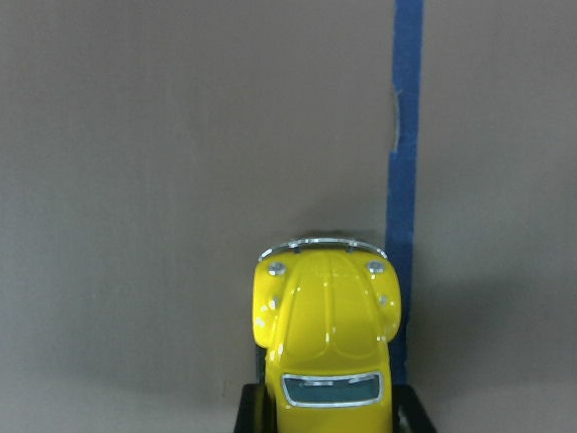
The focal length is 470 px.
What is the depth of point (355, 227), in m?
0.17
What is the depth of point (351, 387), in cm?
13.3
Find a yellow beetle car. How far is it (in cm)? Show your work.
Position in the image: (326, 292)
Edge pixels: (265, 361), (388, 361)
Size in pixels = 388 − 265 = 123 px
Actual size ≈ 3.6 cm
Distance = focal length × actual size / size in pixels = 470 × 3.6 / 123 = 13.8 cm
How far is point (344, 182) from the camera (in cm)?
16.4
